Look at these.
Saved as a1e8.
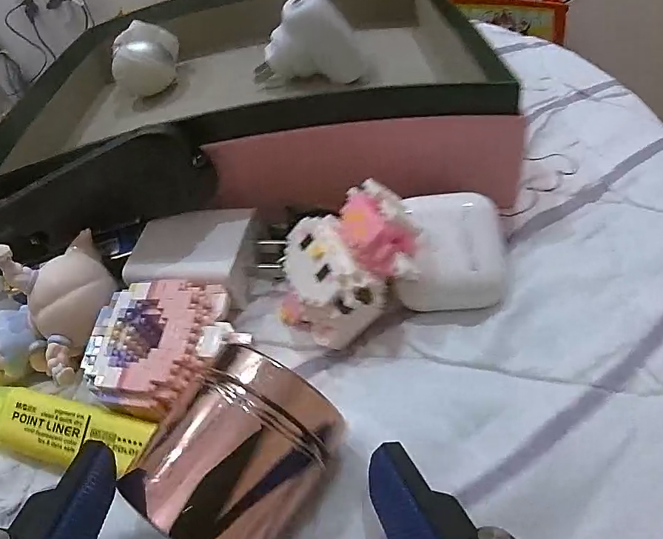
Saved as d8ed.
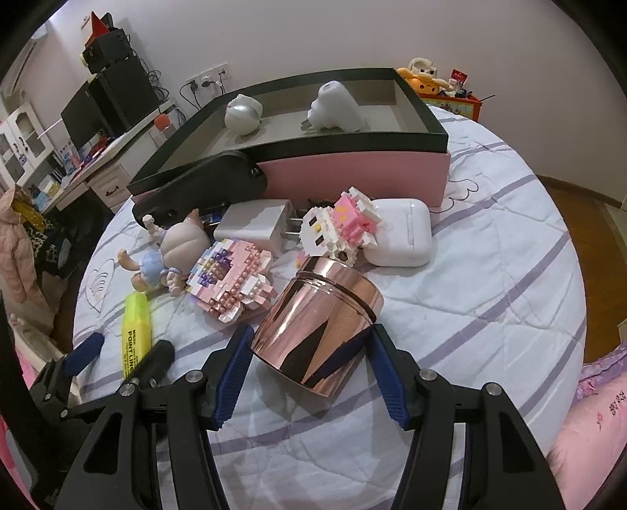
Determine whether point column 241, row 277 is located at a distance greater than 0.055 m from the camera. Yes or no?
yes
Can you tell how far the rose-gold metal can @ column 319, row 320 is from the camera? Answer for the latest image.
0.097 m
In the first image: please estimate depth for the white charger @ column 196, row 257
0.168 m
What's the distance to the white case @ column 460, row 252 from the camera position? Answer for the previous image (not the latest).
0.153 m
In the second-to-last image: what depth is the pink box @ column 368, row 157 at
0.175 m
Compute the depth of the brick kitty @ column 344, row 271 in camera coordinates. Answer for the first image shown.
0.144 m
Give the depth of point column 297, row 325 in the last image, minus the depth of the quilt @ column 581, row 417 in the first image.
-0.029 m
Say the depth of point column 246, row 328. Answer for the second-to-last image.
0.166 m
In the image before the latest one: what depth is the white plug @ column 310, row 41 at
0.244 m
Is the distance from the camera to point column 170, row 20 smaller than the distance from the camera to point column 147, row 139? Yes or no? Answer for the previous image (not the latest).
no
